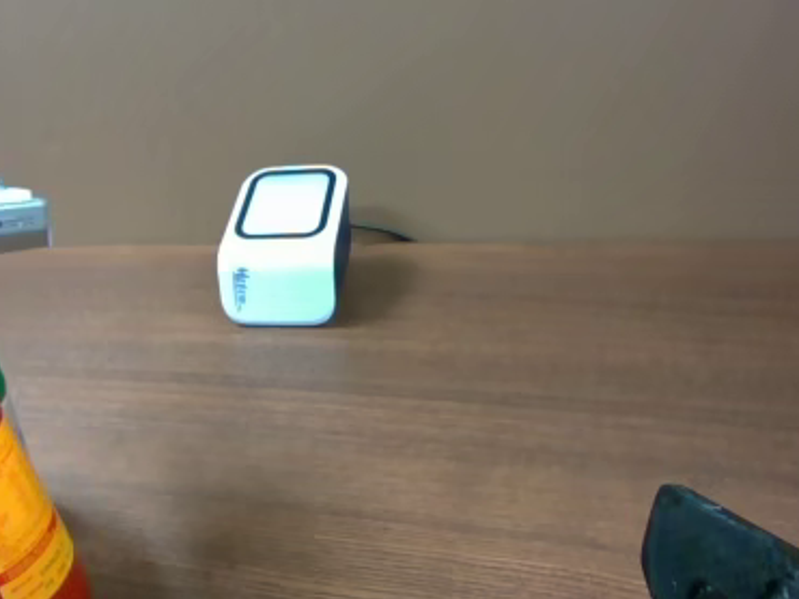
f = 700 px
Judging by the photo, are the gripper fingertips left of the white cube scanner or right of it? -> right
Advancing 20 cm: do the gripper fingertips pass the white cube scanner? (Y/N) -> N
